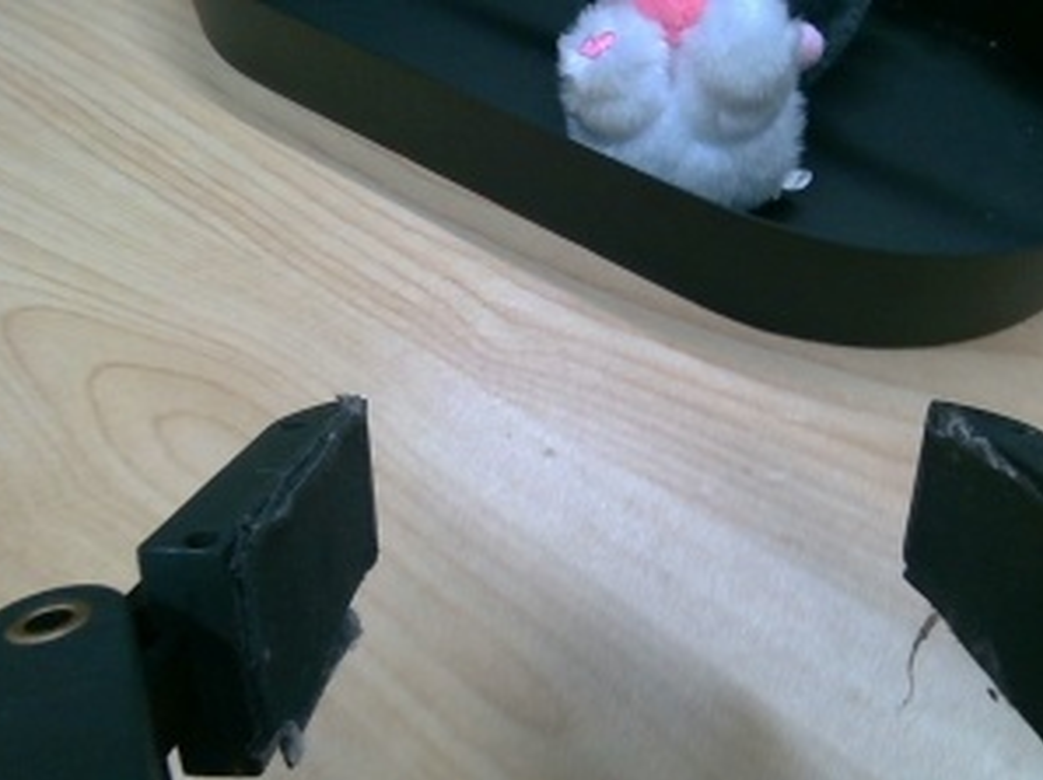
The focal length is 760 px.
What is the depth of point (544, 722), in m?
0.126
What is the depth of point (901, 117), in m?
0.218
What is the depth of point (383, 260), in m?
0.184
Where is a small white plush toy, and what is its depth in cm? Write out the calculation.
Position in the image: (680, 99)
Opposite edges: (565, 104), (803, 104)
Size in the image = 803 - 565 = 238 px
Actual size ≈ 5.6 cm
Distance from the camera = focal length × actual size / size in the image = 760 × 5.6 / 238 = 17.9 cm
